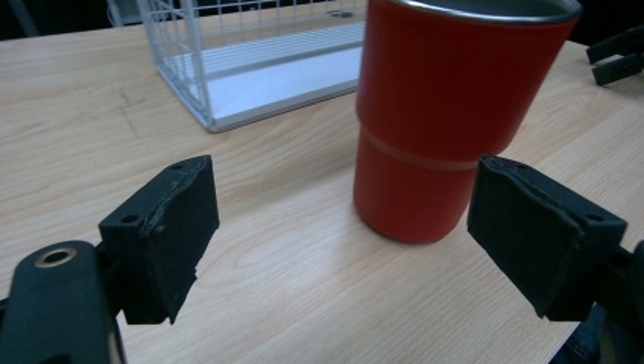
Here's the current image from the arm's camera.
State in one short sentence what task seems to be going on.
A gripper seems to be reaching for a red tumbler on a table.
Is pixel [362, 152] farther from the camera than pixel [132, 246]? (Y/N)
Y
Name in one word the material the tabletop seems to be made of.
Wood
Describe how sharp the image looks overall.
Slightly soft and grainy
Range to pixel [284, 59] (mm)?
379 millimetres
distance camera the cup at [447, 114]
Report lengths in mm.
138 millimetres
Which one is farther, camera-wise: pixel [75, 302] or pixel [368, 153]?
pixel [368, 153]
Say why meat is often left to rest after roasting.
To help it keep its juices
